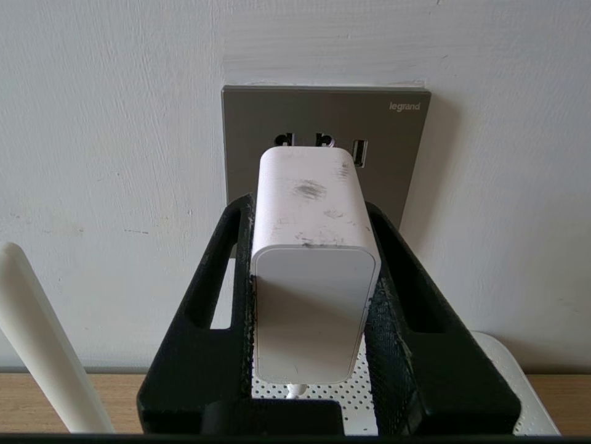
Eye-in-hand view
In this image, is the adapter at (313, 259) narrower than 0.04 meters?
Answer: Yes
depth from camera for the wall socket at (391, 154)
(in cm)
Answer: The wall socket at (391, 154) sits about 17.5 centimeters away.
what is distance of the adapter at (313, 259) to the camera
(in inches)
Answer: The adapter at (313, 259) sits about 3.6 inches away.
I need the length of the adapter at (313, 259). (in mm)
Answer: I'd say 72 millimeters.
